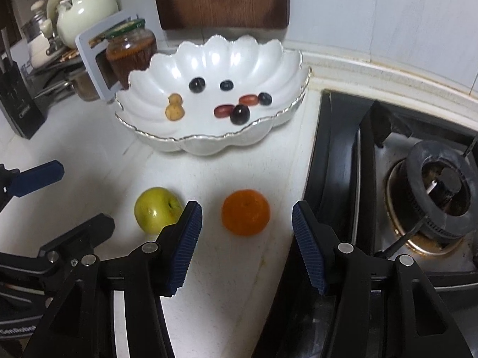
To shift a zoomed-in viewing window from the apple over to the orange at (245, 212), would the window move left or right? Right
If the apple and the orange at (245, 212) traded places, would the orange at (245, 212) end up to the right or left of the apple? Left
